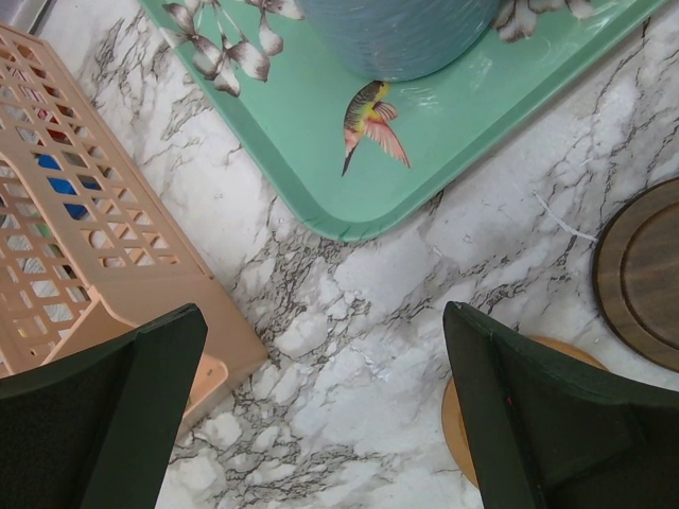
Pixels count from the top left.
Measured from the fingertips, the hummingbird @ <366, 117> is 132 millimeters away.
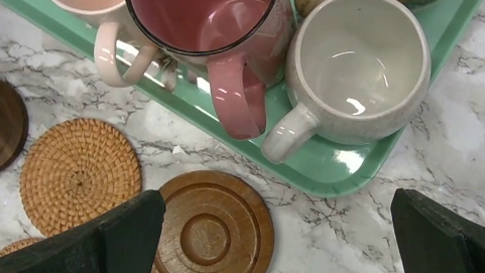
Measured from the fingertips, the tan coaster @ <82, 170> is 251 millimeters away.
